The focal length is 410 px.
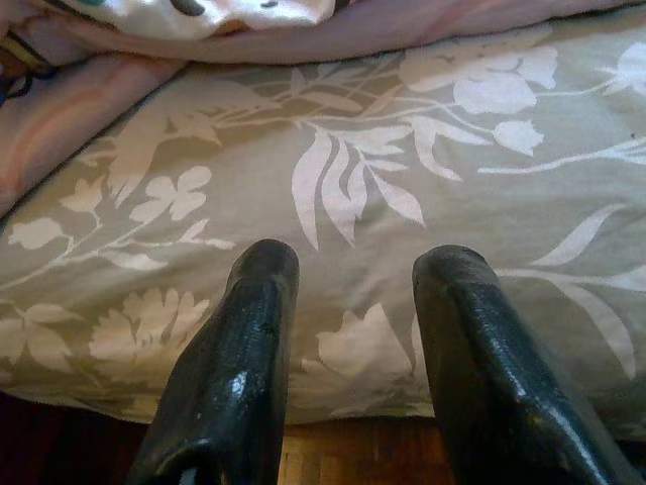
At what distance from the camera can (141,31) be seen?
0.263m

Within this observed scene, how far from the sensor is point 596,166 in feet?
0.770

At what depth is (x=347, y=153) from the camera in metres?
0.268

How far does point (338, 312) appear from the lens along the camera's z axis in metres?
0.240

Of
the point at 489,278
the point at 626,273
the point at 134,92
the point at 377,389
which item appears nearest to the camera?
the point at 489,278

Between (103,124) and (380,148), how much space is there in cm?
20.7

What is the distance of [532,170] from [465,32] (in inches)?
4.77

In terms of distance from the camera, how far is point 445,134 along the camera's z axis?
261 millimetres

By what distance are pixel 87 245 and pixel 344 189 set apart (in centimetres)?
17.4

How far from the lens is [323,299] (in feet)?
0.791

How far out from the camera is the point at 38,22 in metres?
0.266

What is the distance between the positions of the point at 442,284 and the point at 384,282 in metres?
0.158

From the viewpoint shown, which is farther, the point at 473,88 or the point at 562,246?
the point at 473,88

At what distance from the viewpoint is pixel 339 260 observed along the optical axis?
0.243 m

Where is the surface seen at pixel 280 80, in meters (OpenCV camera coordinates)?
(-0.031, -0.119, 0.304)

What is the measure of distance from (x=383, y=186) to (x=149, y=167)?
16.5cm

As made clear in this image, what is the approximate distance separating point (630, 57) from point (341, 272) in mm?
239

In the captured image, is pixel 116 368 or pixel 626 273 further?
pixel 116 368

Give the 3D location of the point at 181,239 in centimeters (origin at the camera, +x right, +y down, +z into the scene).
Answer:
(-9.0, 0.0, 26.2)

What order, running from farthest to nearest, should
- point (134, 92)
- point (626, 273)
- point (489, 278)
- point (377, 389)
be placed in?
point (134, 92) → point (377, 389) → point (626, 273) → point (489, 278)

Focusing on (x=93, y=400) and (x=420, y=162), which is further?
(x=93, y=400)

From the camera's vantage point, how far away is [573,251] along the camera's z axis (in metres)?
0.221

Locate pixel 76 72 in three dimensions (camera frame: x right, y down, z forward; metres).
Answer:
(-0.183, -0.126, 0.304)
